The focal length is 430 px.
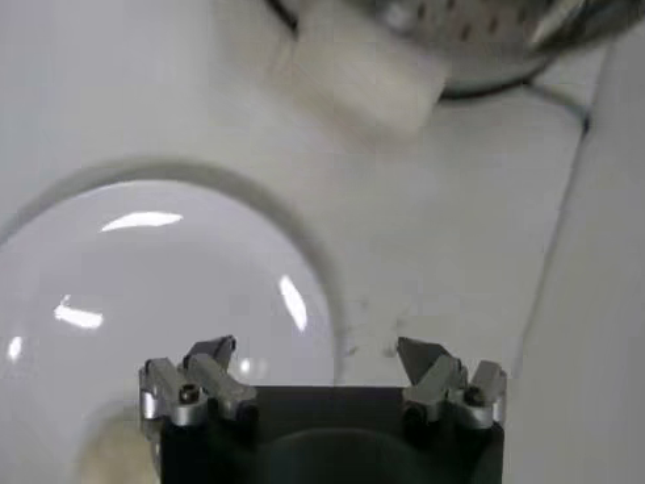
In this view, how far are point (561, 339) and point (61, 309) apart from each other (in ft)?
1.589

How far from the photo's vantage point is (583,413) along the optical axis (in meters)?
0.407

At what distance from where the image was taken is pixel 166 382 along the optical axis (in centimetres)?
15.1

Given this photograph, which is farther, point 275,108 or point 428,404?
point 275,108

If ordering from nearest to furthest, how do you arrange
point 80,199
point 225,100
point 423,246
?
point 80,199, point 225,100, point 423,246

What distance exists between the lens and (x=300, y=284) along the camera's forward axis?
0.399m

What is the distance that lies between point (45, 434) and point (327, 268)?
29.2 centimetres

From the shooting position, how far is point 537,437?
17.45 inches

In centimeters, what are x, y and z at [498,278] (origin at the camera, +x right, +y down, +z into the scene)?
(19.1, 4.0, 48.1)

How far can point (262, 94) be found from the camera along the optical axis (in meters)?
0.406

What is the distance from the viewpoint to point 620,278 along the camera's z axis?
0.420 metres

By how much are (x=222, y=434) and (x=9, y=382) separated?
31.8 centimetres

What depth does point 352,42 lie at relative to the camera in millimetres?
217

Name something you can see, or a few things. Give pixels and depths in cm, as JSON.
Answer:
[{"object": "baozi", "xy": [114, 454], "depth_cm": 36.0}, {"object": "plate", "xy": [135, 303], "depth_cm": 37.6}]

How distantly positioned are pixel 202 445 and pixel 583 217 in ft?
1.587

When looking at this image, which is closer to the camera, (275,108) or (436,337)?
(275,108)

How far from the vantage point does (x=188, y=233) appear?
15.04 inches

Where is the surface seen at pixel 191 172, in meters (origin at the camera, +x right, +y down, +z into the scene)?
(-0.121, -0.063, 0.389)
